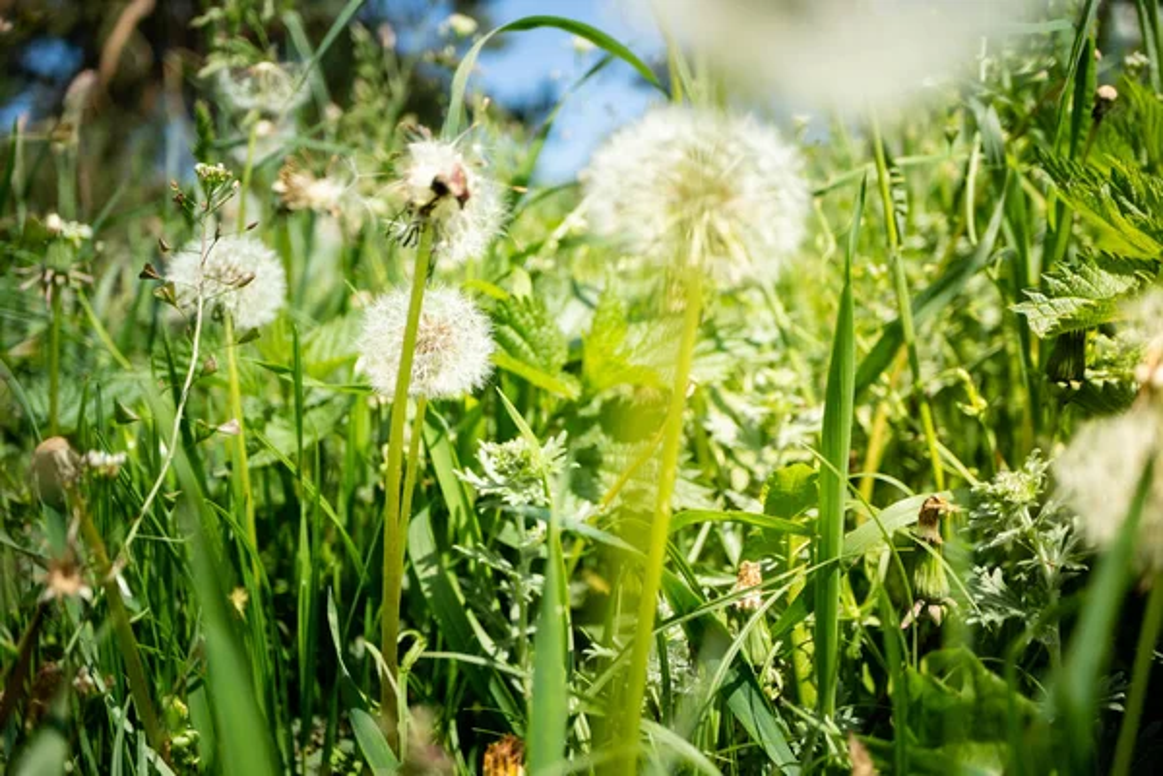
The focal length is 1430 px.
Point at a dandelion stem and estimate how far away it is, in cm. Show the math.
Pixel: (396, 493)
Edge pixels: (388, 742), (423, 222)
Size in pixels = sqrt((423 - 388)^2 + (742 - 222)^2) = 521 px
Physical size: about 13.6 cm
Depth = focal length * physical size / size in pixels = 1430 * 13.6 / 521 = 37.3 cm
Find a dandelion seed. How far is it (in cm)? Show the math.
Pixel: (700, 191)
Edge pixels: (584, 173), (807, 208)
Size in pixels = sqrt((807 - 584)^2 + (208 - 173)^2) = 226 px
Physical size: about 5.5 cm
Depth = focal length * physical size / size in pixels = 1430 * 5.5 / 226 = 34.8 cm
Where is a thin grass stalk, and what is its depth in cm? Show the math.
Pixel: (836, 480)
Edge pixels: (809, 759), (863, 185)
Size in pixels = sqrt((863 - 809)^2 + (759 - 185)^2) = 577 px
Physical size: about 15.3 cm
Depth = focal length * physical size / size in pixels = 1430 * 15.3 / 577 = 37.9 cm
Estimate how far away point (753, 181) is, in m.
0.343
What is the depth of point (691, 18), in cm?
40.4
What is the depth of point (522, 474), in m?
0.424
